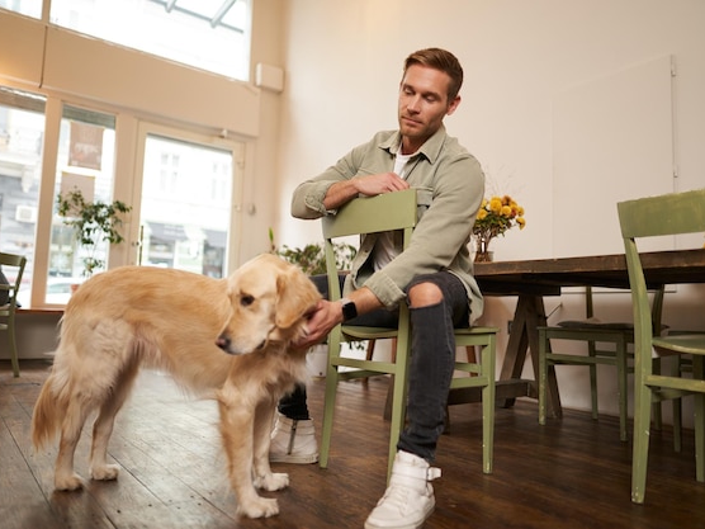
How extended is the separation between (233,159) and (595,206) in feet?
15.2

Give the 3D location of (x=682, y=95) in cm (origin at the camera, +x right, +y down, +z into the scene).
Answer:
(192, -98, 313)

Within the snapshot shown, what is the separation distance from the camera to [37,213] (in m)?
5.38

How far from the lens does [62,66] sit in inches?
215

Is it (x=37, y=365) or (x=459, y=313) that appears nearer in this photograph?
(x=459, y=313)

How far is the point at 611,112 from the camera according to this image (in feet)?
11.2

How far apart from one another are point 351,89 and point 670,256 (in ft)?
15.2

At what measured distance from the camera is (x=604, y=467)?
200 centimetres

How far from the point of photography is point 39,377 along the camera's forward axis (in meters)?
3.98

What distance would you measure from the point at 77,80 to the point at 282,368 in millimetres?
5426

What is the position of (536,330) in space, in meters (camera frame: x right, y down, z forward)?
(1.08, 0.39, 3.13)

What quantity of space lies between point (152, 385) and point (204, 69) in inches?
168

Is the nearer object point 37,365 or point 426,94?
point 426,94

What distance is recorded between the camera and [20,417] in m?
2.46

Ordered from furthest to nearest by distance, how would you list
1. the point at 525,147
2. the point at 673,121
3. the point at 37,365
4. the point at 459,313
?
the point at 37,365, the point at 525,147, the point at 673,121, the point at 459,313

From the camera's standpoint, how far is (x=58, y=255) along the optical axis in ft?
18.0

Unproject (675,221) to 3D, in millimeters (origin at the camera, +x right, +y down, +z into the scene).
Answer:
(900, -120, 1504)

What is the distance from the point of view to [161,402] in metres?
3.05

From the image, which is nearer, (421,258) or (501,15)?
(421,258)

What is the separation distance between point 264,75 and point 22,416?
536 cm

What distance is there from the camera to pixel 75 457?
1853 millimetres

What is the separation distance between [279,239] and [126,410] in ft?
13.7

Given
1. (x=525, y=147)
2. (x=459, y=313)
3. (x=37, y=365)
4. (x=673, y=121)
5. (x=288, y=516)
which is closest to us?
(x=288, y=516)
